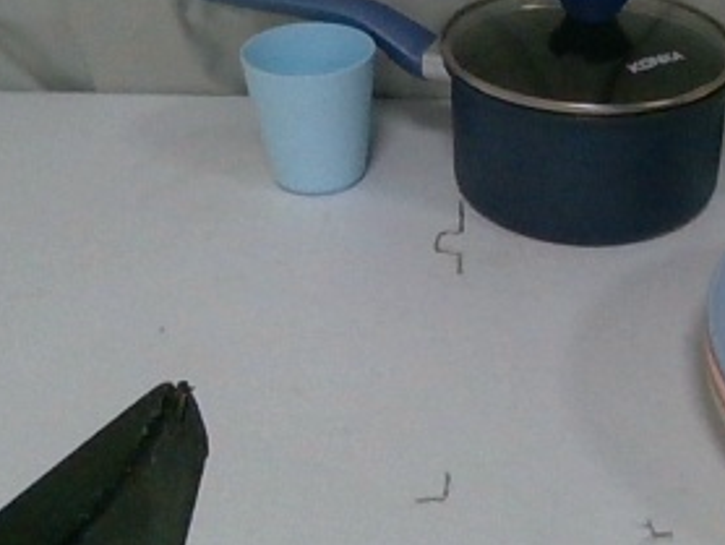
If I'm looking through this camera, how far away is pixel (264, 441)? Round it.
47cm.
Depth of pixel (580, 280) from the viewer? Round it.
54cm.
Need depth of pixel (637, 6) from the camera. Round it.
59cm.
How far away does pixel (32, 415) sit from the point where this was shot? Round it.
49cm.
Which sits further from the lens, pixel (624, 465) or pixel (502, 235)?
Pixel (502, 235).
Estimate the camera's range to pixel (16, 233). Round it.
61cm.
